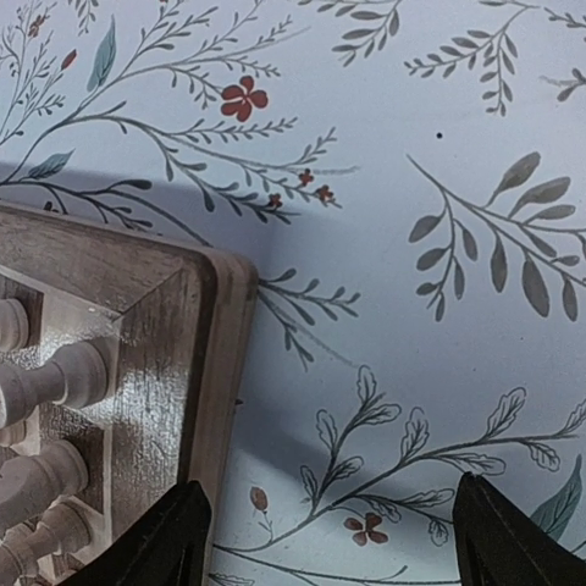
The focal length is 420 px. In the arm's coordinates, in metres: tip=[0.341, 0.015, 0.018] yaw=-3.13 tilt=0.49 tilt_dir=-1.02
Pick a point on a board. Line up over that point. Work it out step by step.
Board: at (165, 308)
Where the gripper would land: (340, 481)
Gap right in the image ≈ -0.033 m
Gap up in the image ≈ 0.049 m
Image right, in the arm's axes = (cos(yaw), sin(yaw)) = (cos(-3.13), sin(-3.13)) = (-1.000, -0.012)
Image up, in the arm's axes = (-sin(yaw), cos(yaw)) = (0.012, -1.000)
Move = gap right * image right + gap up * image up = -0.033 * (-1.000, -0.012) + 0.049 * (0.012, -1.000) = (0.034, -0.049) m
New position = tip + move = (0.341, 0.015) + (0.034, -0.049) = (0.375, -0.034) m
Distance to move = sqrt(0.034^2 + (-0.049)^2) = 0.060 m
Lined up to begin with (within 0.02 m)? 0.060 >= 0.02, so no
